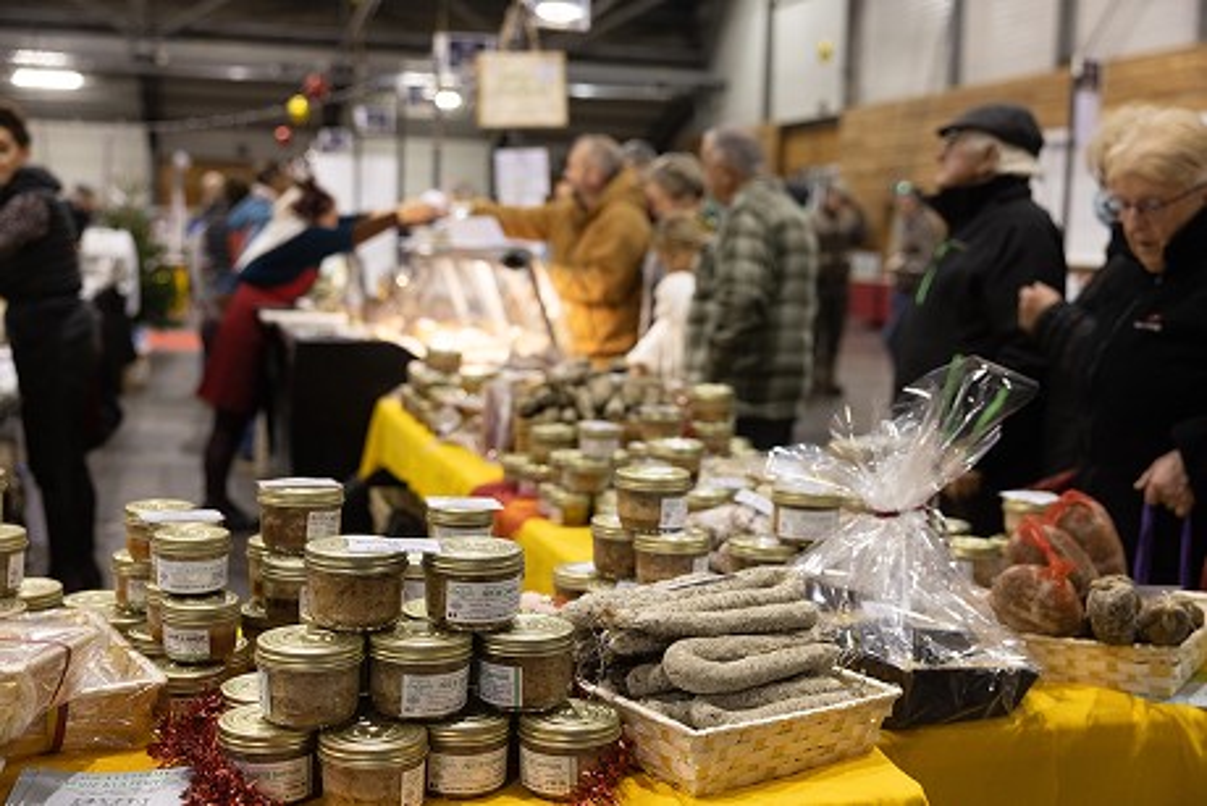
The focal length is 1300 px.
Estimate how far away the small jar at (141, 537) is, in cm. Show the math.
Edge pixels: (188, 500), (133, 561)
True span ≈ 12.5 cm
Span in the image = √((188 − 133)² + (561 − 500)²) = 82 px
Distance = focal length × true span / span in the image = 1300 × 12.5 / 82 = 198.2 cm
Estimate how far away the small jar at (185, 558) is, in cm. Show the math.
Edge pixels: (151, 558), (228, 558)
True span ≈ 10.7 cm
Span in the image = 228 − 151 = 77 px
Distance = focal length × true span / span in the image = 1300 × 10.7 / 77 = 180.6 cm
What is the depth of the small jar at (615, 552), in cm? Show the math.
Edge pixels: (611, 514), (614, 582)
True span ≈ 11.8 cm
Span in the image = √((614 − 611)² + (582 − 514)²) = 68 px
Distance = focal length × true span / span in the image = 1300 × 11.8 / 68 = 225.6 cm
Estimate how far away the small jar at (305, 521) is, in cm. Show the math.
Edge pixels: (259, 516), (341, 516)
True span ≈ 12.3 cm
Span in the image = 341 − 259 = 82 px
Distance = focal length × true span / span in the image = 1300 × 12.3 / 82 = 195.0 cm
